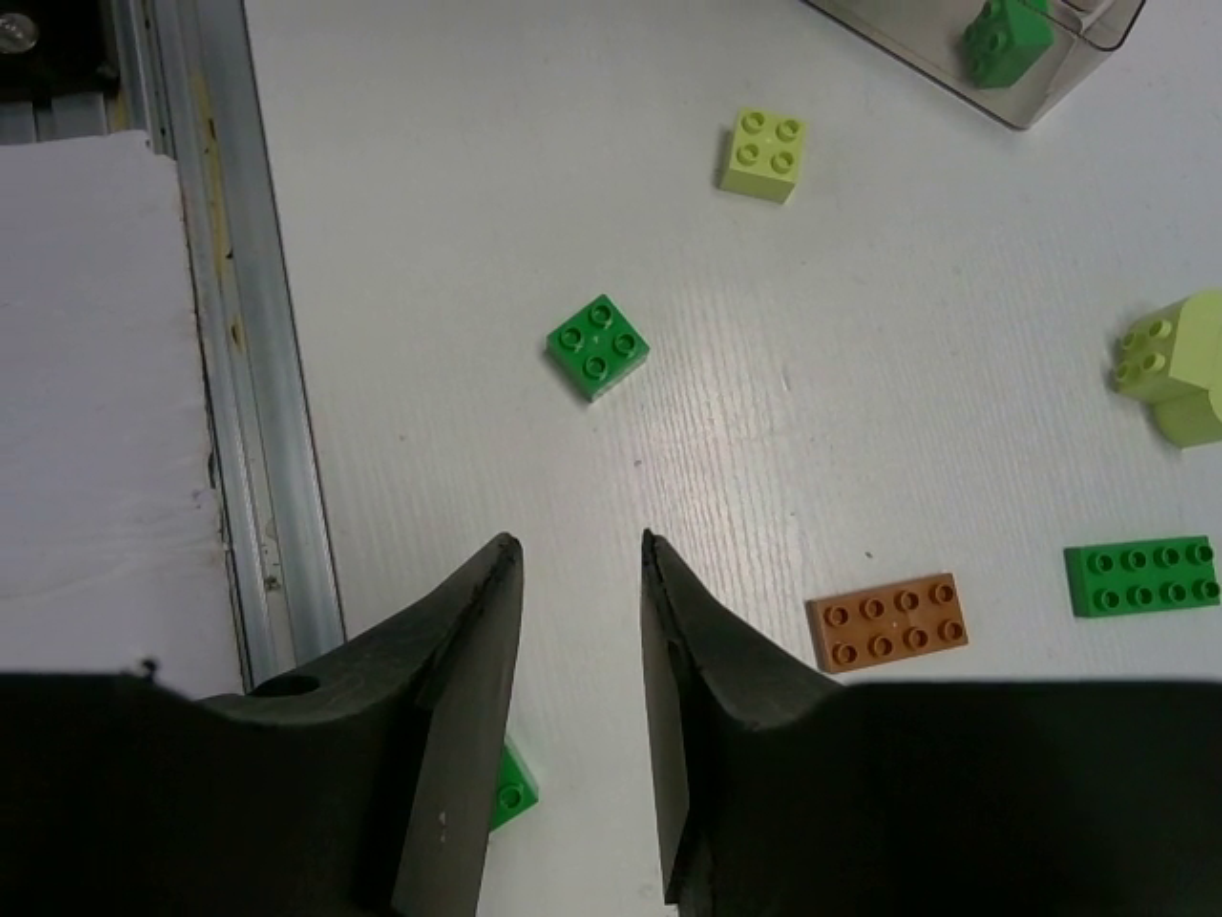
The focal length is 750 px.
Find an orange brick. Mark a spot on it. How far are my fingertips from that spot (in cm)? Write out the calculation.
Where the fingertips would meet: at (579, 553), depth ≈ 14.9 cm
Orange brick: at (909, 619), depth ≈ 32.1 cm
Ahead = object depth − fingertip depth = 32.1 − 14.9 = 17.2 cm
Right of the fingertips ≈ 13.5 cm
Down from the fingertips ≈ 4.8 cm
Distance = √(ahead² + right² + down²) = √(17.2² + 13.5² + 4.8²) = 22.4 cm
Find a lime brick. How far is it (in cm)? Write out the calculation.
Pixel: (1169, 348)
Edge pixels: (1167, 308), (1167, 400)
Span in the image = 400 − 308 = 92 px
Physical span ≈ 4.1 cm
Distance = focal length × physical span ÷ span in the image = 750 × 4.1 ÷ 92 = 33.4 cm
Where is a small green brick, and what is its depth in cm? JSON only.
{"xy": [1007, 37], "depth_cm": 33.4}
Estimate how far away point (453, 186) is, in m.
0.341
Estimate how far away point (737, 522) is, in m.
0.329
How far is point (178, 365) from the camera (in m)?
0.316
